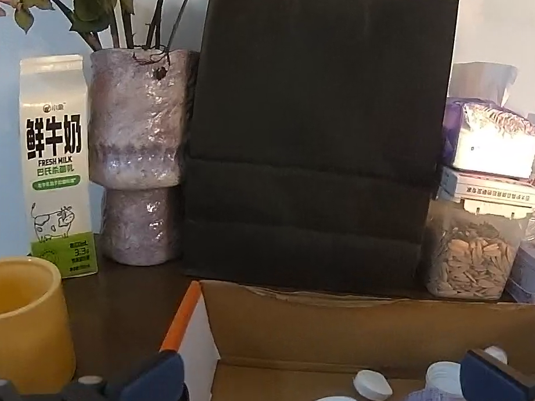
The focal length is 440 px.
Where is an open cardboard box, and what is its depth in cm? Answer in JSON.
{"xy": [384, 324], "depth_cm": 32.2}
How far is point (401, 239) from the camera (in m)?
0.462
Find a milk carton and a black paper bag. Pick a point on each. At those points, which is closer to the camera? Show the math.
Milk carton: pixel (55, 162), depth ≈ 36.6 cm
Black paper bag: pixel (319, 132), depth ≈ 42.5 cm
Compare the depths: 36.6 < 42.5
Answer: milk carton
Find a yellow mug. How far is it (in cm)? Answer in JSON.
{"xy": [6, 317], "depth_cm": 21.2}
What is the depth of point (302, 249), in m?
0.465
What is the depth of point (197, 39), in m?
0.462
